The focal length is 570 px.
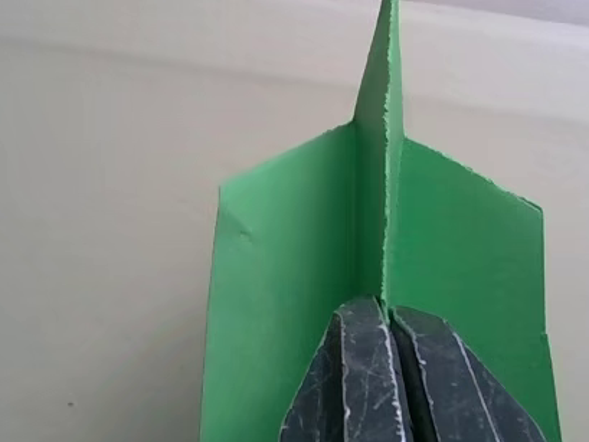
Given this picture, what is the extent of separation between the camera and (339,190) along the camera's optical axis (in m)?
0.123

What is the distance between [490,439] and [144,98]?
0.159 metres

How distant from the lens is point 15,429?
0.137 metres

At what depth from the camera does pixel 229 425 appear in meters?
0.096

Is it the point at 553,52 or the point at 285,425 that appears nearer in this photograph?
the point at 285,425

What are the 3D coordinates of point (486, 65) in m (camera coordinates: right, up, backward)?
(0.071, 0.058, -0.206)

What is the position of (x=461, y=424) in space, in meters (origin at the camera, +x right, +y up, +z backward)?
(0.019, -0.023, -0.061)

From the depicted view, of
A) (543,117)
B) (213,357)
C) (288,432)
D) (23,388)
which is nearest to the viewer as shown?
(288,432)

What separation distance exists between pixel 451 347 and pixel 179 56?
0.506 feet

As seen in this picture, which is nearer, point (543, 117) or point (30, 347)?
point (30, 347)

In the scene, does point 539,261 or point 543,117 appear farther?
point 543,117

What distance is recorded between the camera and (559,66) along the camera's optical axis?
0.208 m

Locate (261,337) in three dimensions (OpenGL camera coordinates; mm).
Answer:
(-6, -22, -106)

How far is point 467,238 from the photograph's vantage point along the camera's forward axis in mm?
120

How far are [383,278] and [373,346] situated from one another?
33 millimetres

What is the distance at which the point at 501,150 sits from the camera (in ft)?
0.612

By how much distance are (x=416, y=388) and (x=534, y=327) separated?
0.067 m

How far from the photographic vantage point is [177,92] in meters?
0.189

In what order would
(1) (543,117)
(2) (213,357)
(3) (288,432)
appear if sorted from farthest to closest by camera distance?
(1) (543,117)
(2) (213,357)
(3) (288,432)

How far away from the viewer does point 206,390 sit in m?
0.101

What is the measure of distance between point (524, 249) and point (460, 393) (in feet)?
0.225

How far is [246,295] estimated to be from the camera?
0.109 m
